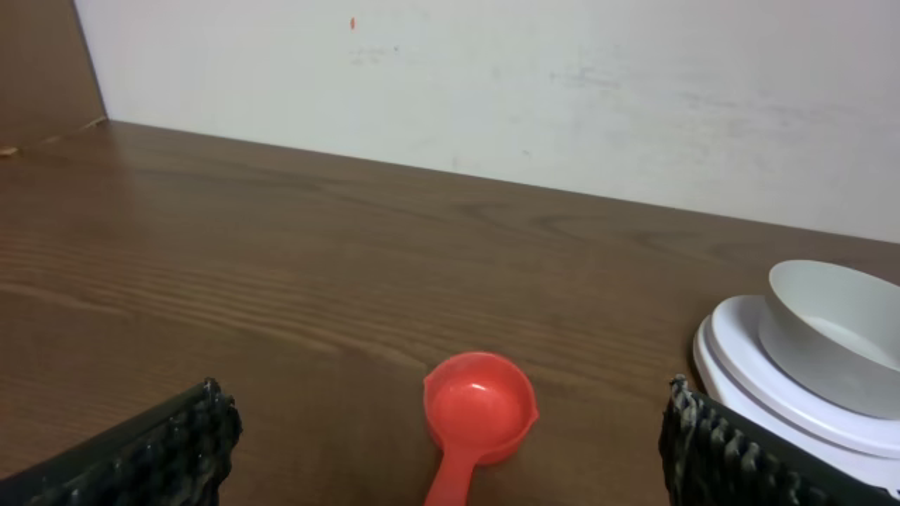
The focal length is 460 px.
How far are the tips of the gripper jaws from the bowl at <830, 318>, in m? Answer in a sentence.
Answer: The distance from the fingertips to the bowl at <830, 318> is 0.38m.
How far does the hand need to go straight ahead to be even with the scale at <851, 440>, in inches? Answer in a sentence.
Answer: Looking down the gripper's axis, the fingertips are behind the scale at <851, 440> by 5in.
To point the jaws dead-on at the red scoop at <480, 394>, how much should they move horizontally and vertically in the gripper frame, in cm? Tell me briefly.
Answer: Shift 2cm right and 14cm down.
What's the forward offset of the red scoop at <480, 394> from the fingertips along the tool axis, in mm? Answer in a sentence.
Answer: Counting only the direction the gripper points, the red scoop at <480, 394> is ahead of the jaw tips by 158mm.
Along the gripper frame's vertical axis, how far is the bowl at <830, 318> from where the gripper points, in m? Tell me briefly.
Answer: You'd move 0.13m down.
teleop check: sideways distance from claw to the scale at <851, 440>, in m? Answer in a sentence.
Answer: The sideways correction needed to align the end effector with the scale at <851, 440> is 0.24m right.
